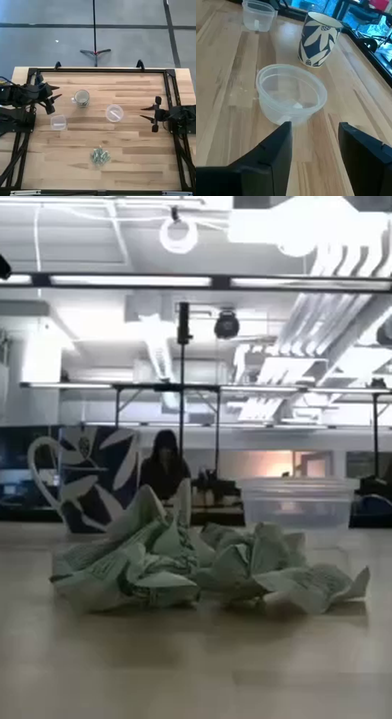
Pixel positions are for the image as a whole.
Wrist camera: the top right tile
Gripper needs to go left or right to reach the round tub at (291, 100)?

Left.

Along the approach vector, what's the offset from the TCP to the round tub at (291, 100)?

~19.7 centimeters.

